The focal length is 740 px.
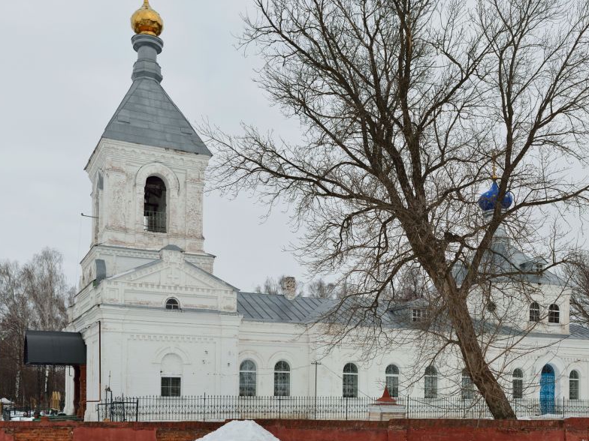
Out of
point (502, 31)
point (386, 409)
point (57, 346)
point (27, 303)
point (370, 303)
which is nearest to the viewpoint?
point (502, 31)

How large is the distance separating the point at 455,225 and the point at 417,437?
3.62 meters

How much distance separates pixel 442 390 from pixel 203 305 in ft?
37.7

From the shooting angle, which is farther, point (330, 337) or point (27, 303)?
point (27, 303)

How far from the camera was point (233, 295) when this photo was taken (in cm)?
2623

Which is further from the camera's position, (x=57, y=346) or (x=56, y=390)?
(x=56, y=390)

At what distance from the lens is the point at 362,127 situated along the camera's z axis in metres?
13.2

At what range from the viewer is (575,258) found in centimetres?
1289

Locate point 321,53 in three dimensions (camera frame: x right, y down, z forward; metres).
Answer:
(0.49, -2.99, 13.29)

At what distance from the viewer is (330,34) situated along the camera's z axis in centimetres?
1327

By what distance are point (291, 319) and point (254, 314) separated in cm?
151

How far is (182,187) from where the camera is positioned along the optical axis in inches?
1087

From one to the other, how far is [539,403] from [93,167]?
809 inches

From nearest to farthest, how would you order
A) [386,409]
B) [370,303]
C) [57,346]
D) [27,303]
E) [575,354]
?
[370,303], [386,409], [57,346], [575,354], [27,303]

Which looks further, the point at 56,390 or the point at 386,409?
the point at 56,390

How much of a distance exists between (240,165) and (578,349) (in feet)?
82.1

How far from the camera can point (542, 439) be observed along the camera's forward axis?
12065 millimetres

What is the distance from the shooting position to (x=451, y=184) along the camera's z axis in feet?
41.6

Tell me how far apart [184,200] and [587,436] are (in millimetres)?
18252

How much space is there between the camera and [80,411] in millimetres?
25919

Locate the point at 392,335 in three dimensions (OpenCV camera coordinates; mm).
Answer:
(4011, 4715, 30351)

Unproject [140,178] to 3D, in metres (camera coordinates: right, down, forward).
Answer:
(-5.55, -1.51, 26.97)

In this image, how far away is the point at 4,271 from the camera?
51596 millimetres
